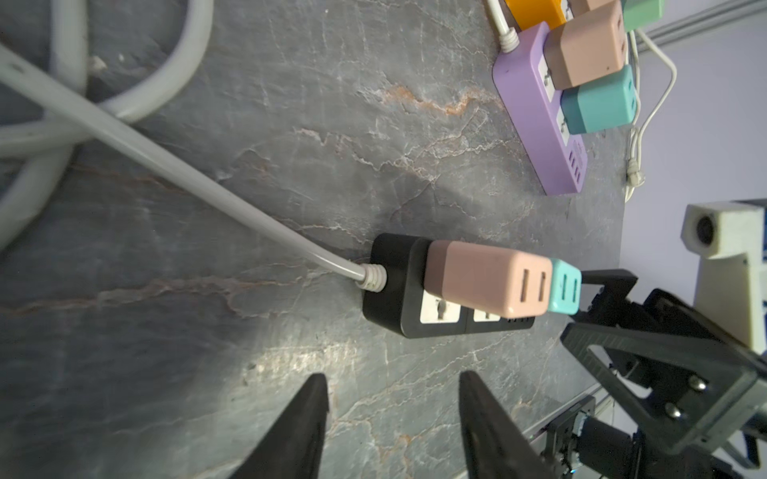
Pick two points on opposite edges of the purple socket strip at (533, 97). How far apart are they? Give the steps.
Real size ≈ 15.1 cm
Edge pixels: (518, 46), (563, 193)
Apparent size = √((563 - 518)² + (193 - 46)²) = 154 px
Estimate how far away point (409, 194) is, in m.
0.172
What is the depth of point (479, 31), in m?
0.212
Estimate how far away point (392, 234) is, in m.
0.152
